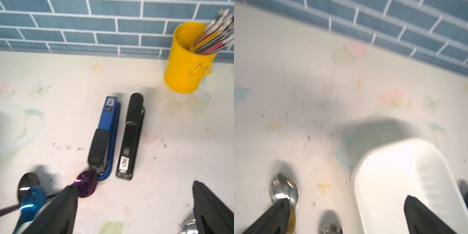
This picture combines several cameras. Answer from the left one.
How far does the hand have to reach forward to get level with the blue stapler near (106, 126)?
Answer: 17.1 centimeters forward.
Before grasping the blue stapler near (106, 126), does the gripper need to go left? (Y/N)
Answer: Y
